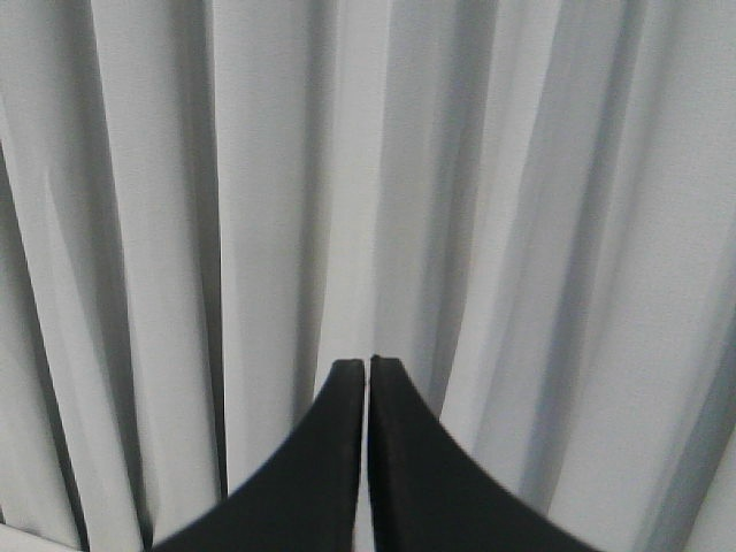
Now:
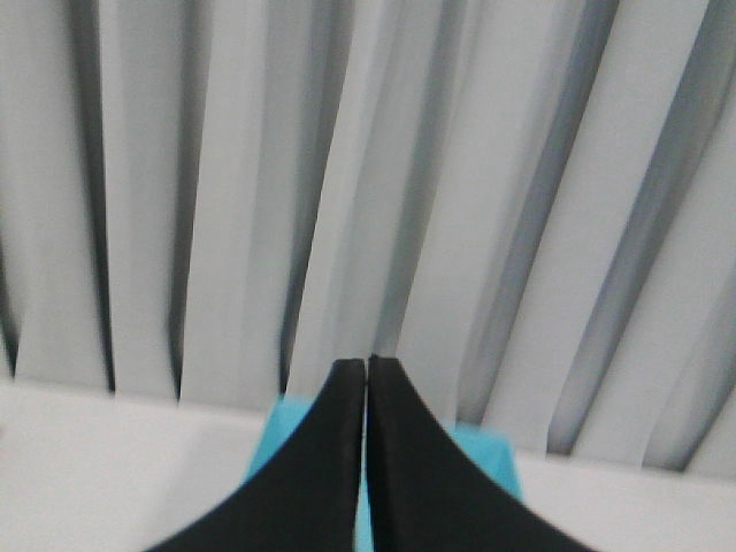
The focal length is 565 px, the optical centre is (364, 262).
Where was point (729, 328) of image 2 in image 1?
out of view
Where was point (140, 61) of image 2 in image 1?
[256, 331]
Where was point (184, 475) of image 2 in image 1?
out of view
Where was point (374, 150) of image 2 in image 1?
[488, 416]
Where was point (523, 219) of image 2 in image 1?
[671, 492]
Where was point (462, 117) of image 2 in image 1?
[590, 394]
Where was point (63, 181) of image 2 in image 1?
[190, 422]
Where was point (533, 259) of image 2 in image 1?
[683, 531]
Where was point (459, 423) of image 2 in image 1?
out of view
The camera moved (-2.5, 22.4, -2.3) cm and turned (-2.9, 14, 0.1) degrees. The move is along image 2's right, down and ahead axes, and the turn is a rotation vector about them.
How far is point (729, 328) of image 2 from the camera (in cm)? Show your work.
Same point in image 1: out of view, so can't triangulate
Estimated depth: about 64.6 cm
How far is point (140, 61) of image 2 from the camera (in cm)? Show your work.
Same point in image 1: (256, 331)
Lens distortion: small
Corrected for the turn = (256, 331) rotated by (2.9, -14, -0.1) degrees = (104, 307)
Parallax in y = 307 - 61 = 246 px
Pixels from centre = 307 - 262 = 45 px
Depth = (focal length * move down - pixels from centre * move ahead) / parallax = (565 * 22.4 - 45 * (-2.3)) / 246 = (12656 - (-103.5)) / 246 = 12759.5 / 246 = 51.9 cm
